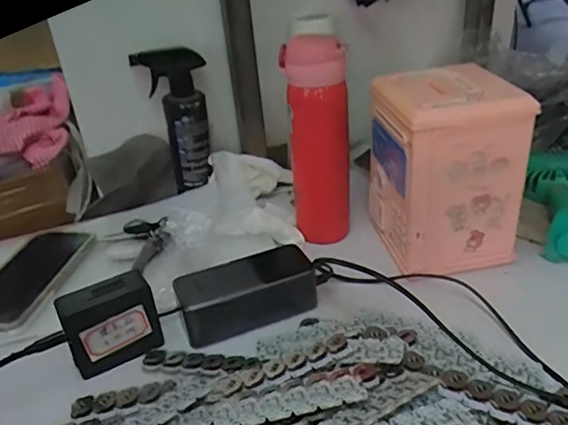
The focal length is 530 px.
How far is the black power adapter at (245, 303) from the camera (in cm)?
51.6
